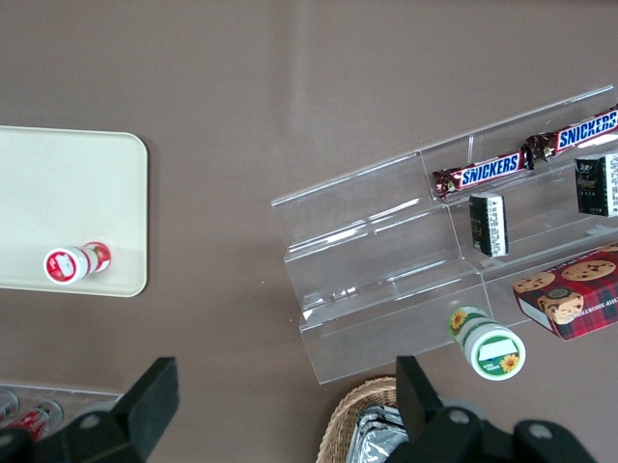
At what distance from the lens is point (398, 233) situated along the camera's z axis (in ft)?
1.927

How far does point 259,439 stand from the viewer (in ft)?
2.124

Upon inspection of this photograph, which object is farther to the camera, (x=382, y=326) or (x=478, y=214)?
(x=382, y=326)

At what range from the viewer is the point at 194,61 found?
1.851 feet

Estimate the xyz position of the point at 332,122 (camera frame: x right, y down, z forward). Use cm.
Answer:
(2.6, -15.7, 56.7)

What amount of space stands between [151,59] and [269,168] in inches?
9.24

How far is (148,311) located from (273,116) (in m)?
0.370

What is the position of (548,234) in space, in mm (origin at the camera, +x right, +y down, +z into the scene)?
(337, 9, 556)

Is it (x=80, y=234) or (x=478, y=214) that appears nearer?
(x=478, y=214)

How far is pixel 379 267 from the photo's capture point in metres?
0.595

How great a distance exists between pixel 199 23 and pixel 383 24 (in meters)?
0.265

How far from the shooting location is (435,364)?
61.6 centimetres

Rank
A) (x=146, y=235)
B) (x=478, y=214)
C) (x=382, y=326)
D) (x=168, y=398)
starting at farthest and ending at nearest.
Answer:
(x=146, y=235), (x=382, y=326), (x=478, y=214), (x=168, y=398)

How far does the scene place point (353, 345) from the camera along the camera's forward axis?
0.522 meters

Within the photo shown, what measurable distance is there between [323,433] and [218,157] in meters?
0.479

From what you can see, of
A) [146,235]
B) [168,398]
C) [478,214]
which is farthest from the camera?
[146,235]

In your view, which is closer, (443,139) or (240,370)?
(443,139)

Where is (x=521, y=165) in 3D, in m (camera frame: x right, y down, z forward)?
(0.268, -0.082, 0.498)

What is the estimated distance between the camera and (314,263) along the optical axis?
595 millimetres

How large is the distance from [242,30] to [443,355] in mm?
580

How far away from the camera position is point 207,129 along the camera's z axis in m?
0.578

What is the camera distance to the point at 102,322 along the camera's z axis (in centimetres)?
63.1

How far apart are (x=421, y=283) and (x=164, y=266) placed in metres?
0.401
